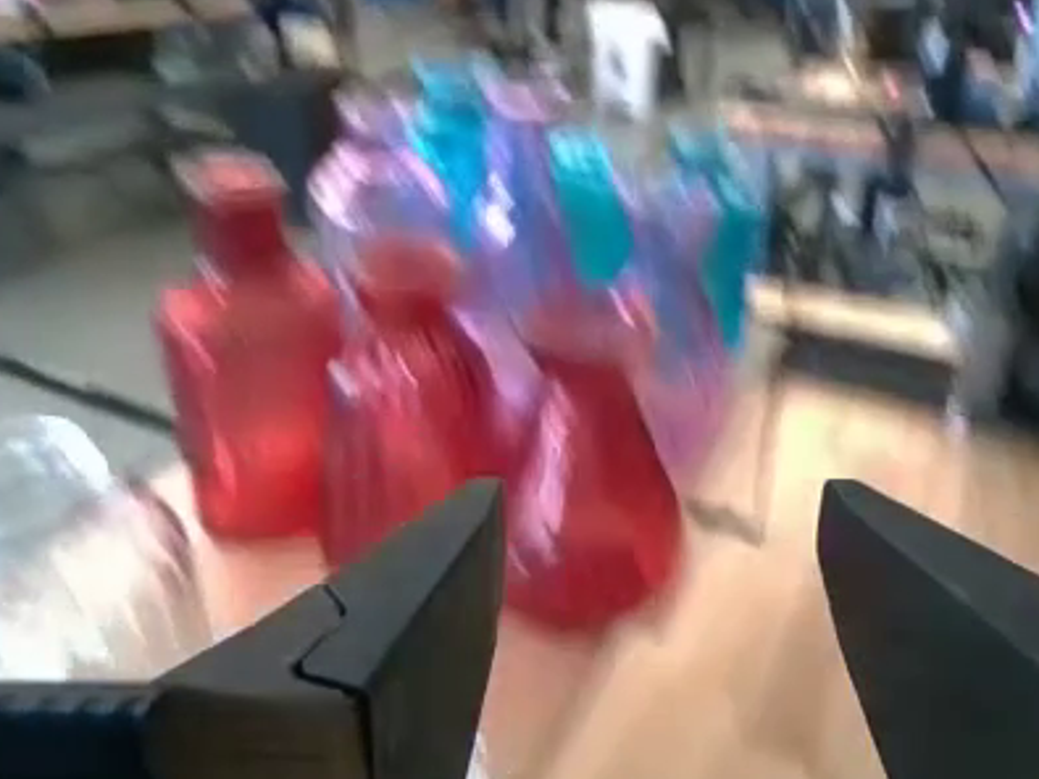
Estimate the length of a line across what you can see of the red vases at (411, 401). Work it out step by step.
Real size ≈ 4.8 cm
Edge pixels: (331, 398), (481, 404)
Size in the image = sqrt((481 - 331)^2 + (404 - 398)^2) = 150 px
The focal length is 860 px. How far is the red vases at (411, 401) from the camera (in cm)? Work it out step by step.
Distance from the camera = focal length * real size / size in the image = 860 * 4.8 / 150 = 27.5 cm
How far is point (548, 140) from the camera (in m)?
0.33
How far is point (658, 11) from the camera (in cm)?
508.2
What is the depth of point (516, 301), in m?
0.35
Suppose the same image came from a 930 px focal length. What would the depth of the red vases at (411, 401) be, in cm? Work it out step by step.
Distance from the camera = focal length * real size / size in the image = 930 * 4.8 / 150 = 29.8 cm
